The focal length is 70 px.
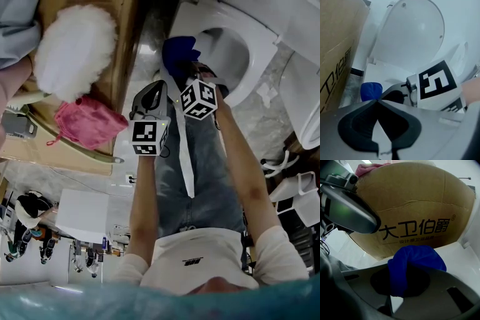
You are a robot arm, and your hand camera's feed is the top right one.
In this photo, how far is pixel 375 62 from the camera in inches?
12.91

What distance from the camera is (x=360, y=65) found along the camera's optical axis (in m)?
0.596

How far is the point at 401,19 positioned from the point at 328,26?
0.959 feet

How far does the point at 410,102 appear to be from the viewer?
6.07 inches

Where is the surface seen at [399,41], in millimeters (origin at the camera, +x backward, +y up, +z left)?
(-309, 185, -7)

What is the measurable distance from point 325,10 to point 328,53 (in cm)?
8.4

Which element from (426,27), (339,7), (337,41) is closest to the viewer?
(339,7)

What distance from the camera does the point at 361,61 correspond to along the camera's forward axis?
0.566 m

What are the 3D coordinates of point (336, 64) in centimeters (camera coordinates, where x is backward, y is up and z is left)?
(-13.4, 3.9, 17.6)

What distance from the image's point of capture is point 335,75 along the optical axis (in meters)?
0.154

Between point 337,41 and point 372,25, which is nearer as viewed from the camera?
point 337,41

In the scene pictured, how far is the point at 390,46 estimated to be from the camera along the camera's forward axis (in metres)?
0.313

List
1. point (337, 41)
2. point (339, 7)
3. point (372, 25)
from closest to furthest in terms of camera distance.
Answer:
point (339, 7) → point (337, 41) → point (372, 25)

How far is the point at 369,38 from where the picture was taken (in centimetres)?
43.8

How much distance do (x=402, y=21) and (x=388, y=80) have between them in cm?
28.0

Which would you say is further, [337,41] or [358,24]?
[358,24]

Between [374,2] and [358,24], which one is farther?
[374,2]

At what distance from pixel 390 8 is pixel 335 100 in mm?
502

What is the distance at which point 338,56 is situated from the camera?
0.443ft

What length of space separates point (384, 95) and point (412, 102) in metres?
0.081

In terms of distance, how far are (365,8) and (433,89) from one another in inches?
14.95

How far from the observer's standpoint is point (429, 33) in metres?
0.329

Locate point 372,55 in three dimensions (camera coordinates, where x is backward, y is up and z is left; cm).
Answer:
(-31.3, 12.4, 13.6)
